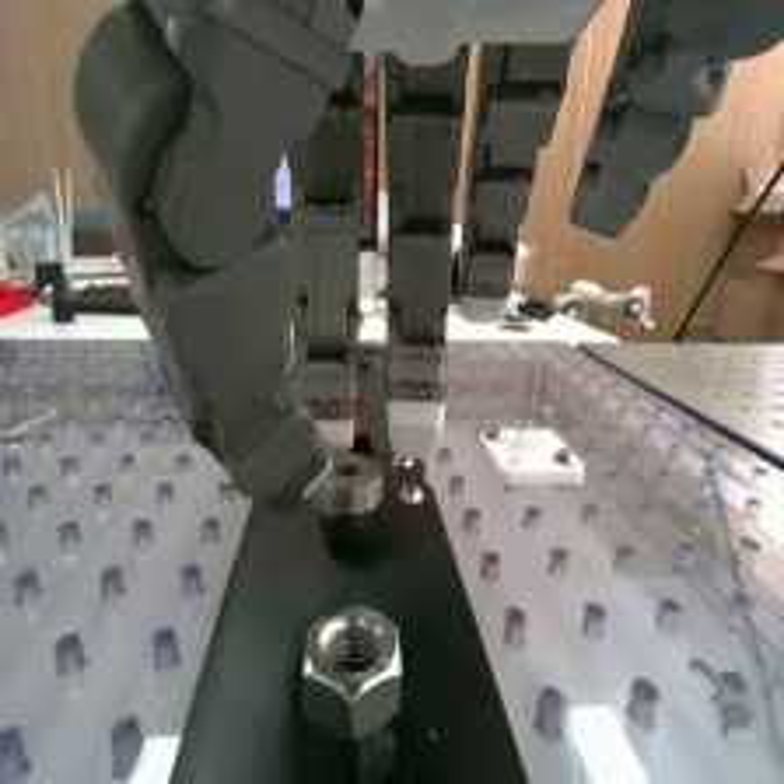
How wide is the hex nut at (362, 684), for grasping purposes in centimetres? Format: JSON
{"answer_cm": 1.8}
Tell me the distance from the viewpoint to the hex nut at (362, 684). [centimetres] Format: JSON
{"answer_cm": 8.4}
